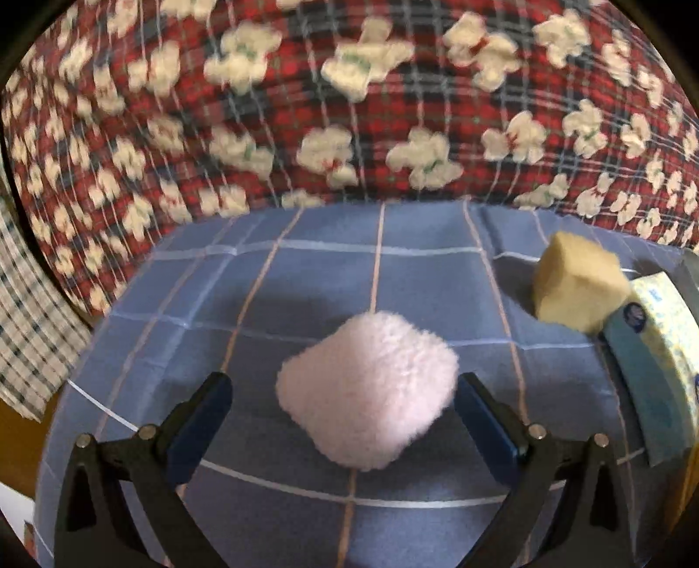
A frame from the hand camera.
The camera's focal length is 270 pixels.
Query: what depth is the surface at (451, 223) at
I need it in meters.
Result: 0.238
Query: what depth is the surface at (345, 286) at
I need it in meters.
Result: 0.198
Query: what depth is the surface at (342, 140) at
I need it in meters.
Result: 0.222
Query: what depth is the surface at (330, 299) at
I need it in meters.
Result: 0.190
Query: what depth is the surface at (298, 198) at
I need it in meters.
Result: 0.295
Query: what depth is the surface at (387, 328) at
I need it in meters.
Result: 0.127
